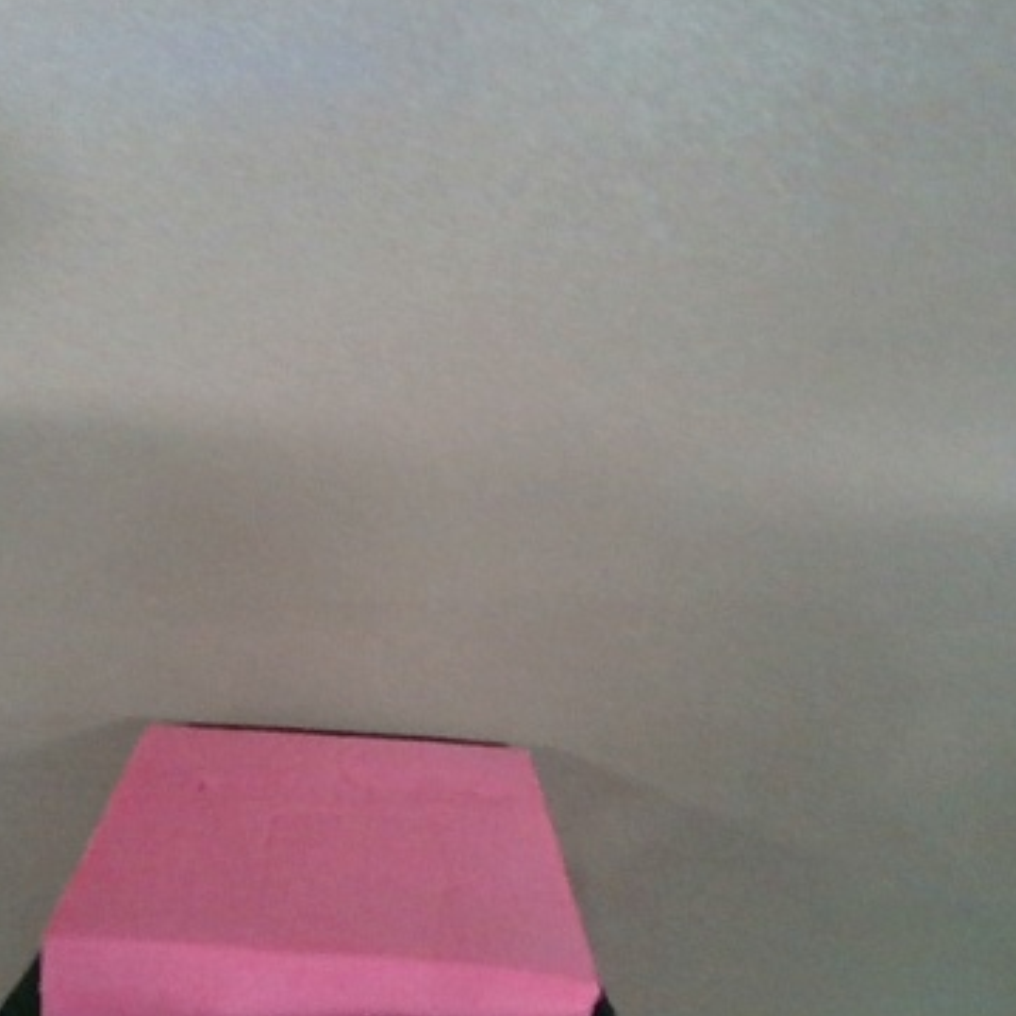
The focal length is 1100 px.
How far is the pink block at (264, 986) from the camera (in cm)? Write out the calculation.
Real span ≈ 5.9 cm
Endpoints: (43, 986), (598, 986)
Apparent span = 598 - 43 = 555 px
Distance = focal length * real span / apparent span = 1100 * 5.9 / 555 = 11.7 cm
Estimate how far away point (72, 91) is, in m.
0.150
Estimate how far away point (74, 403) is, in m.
0.162
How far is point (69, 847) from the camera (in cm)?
18.3
